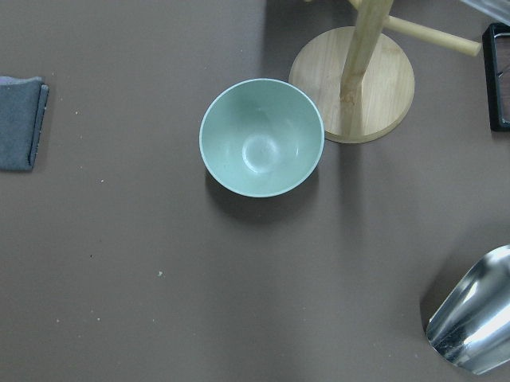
Operator: To push the wooden stand at (351, 69) off the nearer of the photo's left and right edges, which side of it do I poke, left or right?
Robot: Left.
Operator: Would the wooden stand at (351, 69) be right of centre in a horizontally flipped copy of this image?
Robot: No.
